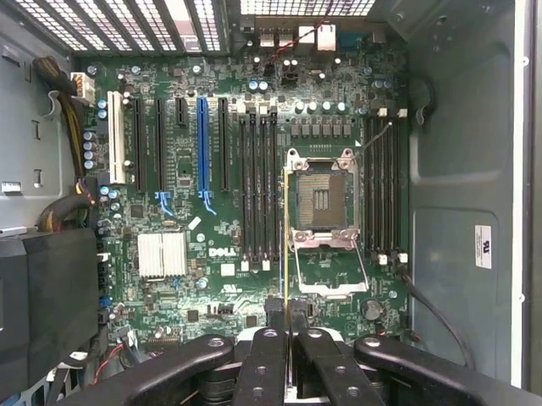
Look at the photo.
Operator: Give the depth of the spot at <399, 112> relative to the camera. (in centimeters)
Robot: Its depth is about 32.1 centimeters.
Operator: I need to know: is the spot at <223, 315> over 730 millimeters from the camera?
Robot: no
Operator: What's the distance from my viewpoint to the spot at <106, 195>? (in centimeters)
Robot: 31.9 centimeters, roughly.
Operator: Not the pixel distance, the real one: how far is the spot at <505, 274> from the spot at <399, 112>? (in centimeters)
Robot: Close to 17.4 centimeters.
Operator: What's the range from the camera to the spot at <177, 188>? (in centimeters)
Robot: Close to 32.8 centimeters.
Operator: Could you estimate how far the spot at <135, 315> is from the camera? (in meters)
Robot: About 0.331 meters.
